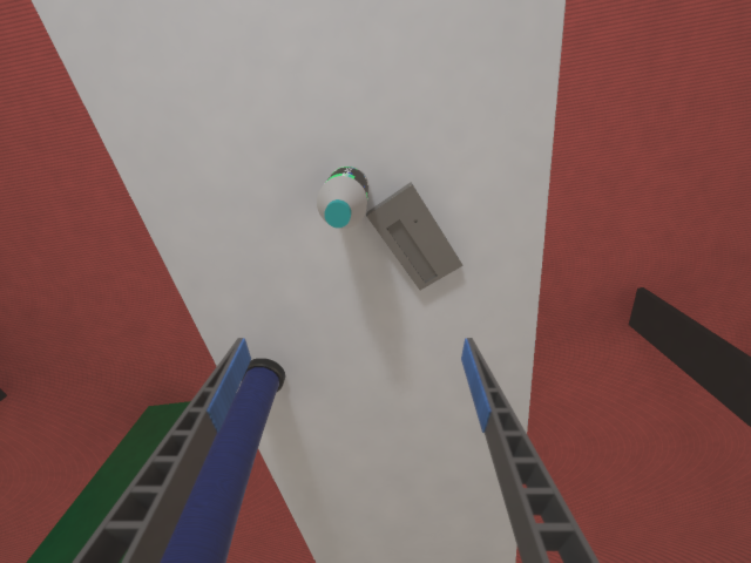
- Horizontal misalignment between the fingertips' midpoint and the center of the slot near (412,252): 14 cm
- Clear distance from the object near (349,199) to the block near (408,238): 2 cm
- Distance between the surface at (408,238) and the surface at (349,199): 18 cm
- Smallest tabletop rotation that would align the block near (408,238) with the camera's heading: 35 deg
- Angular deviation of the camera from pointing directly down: 28 deg
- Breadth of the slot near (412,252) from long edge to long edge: 3 cm
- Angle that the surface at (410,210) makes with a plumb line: 90 deg
